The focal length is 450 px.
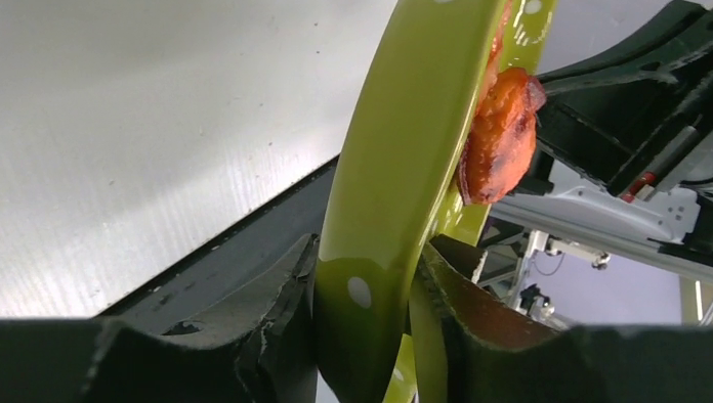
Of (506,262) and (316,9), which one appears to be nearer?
(316,9)

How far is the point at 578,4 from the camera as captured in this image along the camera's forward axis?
64.3 cm

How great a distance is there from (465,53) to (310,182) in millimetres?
271

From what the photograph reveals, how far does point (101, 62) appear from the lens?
19.0 centimetres

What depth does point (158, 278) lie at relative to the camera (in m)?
0.256

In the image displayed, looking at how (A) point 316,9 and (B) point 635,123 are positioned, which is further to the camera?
(A) point 316,9

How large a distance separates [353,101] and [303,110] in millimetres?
70

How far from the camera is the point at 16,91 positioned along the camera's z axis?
0.167m

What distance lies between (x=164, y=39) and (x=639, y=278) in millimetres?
3435

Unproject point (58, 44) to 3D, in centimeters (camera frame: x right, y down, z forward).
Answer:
(-11.6, -6.1, 17.3)

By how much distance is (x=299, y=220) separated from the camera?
362 millimetres

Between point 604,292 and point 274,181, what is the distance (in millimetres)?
3187

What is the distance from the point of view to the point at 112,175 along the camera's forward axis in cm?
21.0

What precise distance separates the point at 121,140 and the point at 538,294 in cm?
271.4

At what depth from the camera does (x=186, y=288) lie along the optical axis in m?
0.276

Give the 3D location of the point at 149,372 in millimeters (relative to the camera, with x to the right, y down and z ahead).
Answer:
(-20, 16, 44)

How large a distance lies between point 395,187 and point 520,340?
0.160ft

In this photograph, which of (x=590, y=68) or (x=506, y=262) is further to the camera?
(x=506, y=262)

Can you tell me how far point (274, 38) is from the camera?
0.272m

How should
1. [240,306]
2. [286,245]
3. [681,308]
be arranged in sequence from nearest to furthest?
[240,306] → [286,245] → [681,308]

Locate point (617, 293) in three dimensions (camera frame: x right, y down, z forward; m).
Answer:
(1.756, 0.617, 2.932)

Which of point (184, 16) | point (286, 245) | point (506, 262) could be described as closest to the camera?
point (184, 16)

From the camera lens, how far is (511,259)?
2754 millimetres
